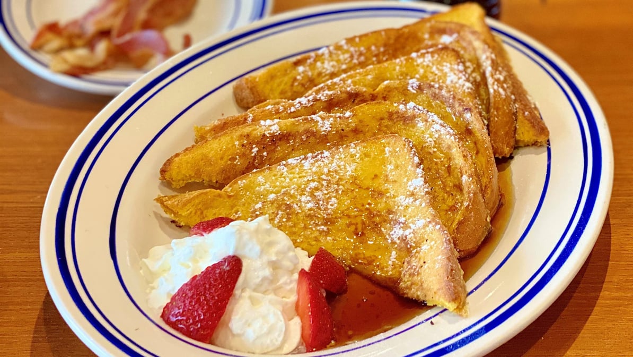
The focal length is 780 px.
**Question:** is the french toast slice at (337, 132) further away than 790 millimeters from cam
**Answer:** No.

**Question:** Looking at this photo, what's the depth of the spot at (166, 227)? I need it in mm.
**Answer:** 348 millimeters.

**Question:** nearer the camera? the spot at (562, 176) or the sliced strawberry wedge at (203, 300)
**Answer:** The sliced strawberry wedge at (203, 300).

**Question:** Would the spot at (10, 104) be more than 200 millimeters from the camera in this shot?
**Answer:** Yes.

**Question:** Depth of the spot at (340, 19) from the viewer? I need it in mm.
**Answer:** 454 millimeters.

